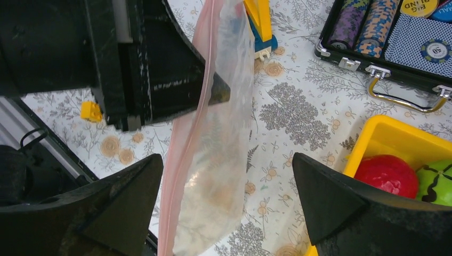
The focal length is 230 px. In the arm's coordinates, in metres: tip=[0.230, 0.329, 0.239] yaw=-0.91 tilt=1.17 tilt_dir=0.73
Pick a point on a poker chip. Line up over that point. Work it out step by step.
Poker chip: at (435, 48)
Spot straight below the gripper: (253, 183)
Error right in the image ≈ 0.290 m
Error up in the image ≈ 0.195 m
Image right, in the arm's axes = (cos(yaw), sin(yaw)) = (cos(-0.91), sin(-0.91)) = (0.614, -0.790)
Image up, in the arm's axes = (-sin(yaw), cos(yaw)) = (0.790, 0.614)
Move = error right × image right + error up × image up = 0.290 × (0.614, -0.790) + 0.195 × (0.790, 0.614) = (0.332, -0.109) m
Goal = tip + move = (0.230, 0.329) + (0.332, -0.109) = (0.562, 0.220) m
Distance to move = √(0.332² + (-0.109)²) = 0.349 m
Lined up before the move (within 0.02 m)? 0.349 ≥ 0.02, so no
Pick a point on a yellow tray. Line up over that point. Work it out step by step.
Yellow tray: at (389, 137)
Spot straight below the gripper: (253, 183)
Error right in the image ≈ 0.200 m
Error up in the image ≈ 0.059 m
Image right, in the arm's axes = (cos(yaw), sin(yaw)) = (cos(-0.91), sin(-0.91)) = (0.614, -0.790)
Image up, in the arm's axes = (-sin(yaw), cos(yaw)) = (0.790, 0.614)
Move = error right × image right + error up × image up = 0.200 × (0.614, -0.790) + 0.059 × (0.790, 0.614) = (0.169, -0.122) m
Goal = tip + move = (0.230, 0.329) + (0.169, -0.122) = (0.399, 0.207) m
Distance to move = √(0.169² + (-0.122)²) = 0.208 m
Lined up before the move (within 0.02 m)? 0.208 ≥ 0.02, so no
